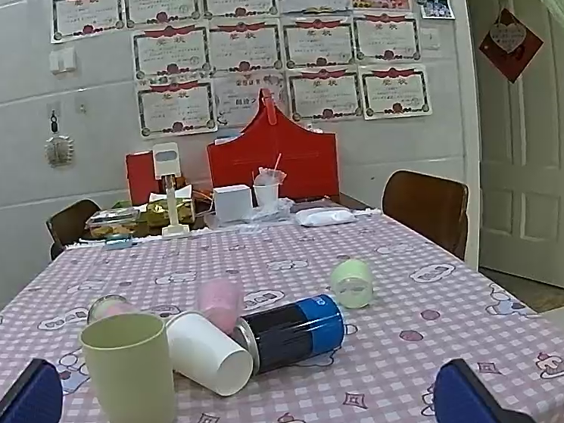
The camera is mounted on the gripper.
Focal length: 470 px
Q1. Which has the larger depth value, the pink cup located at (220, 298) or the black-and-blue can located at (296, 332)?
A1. The pink cup.

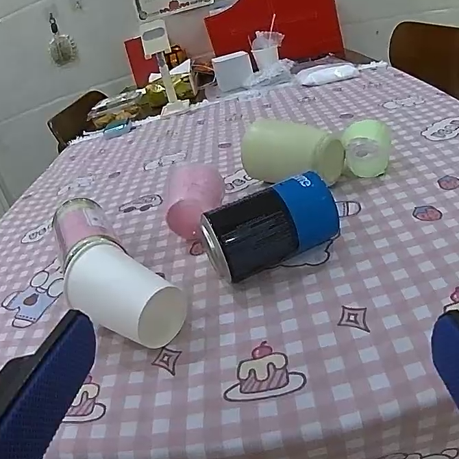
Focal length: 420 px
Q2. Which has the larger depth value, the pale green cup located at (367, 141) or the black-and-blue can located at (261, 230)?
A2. The pale green cup.

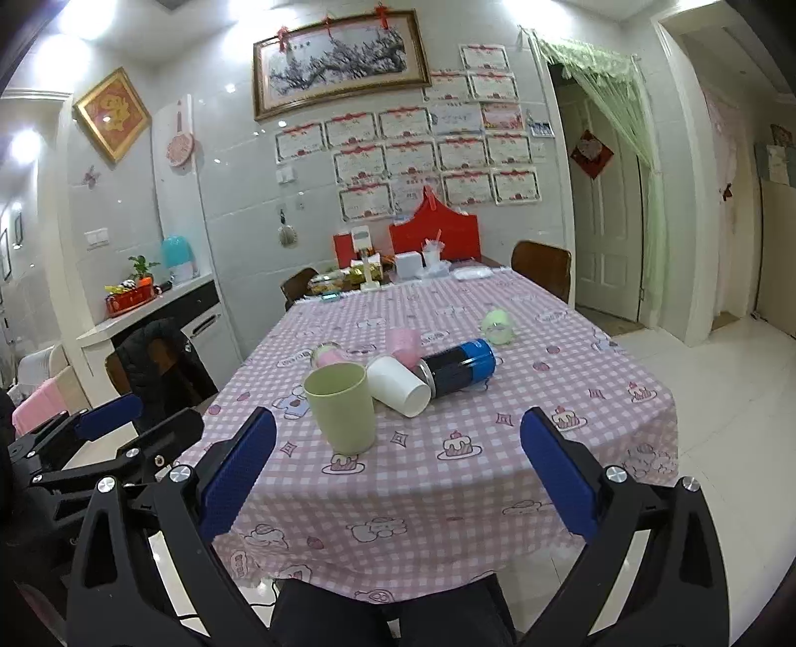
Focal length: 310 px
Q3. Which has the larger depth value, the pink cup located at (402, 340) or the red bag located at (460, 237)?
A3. The red bag.

